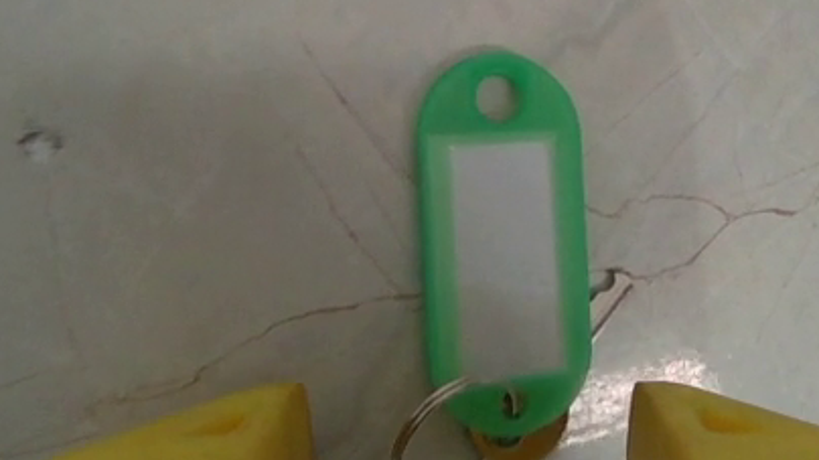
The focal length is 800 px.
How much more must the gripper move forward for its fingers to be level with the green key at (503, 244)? 0.7 in
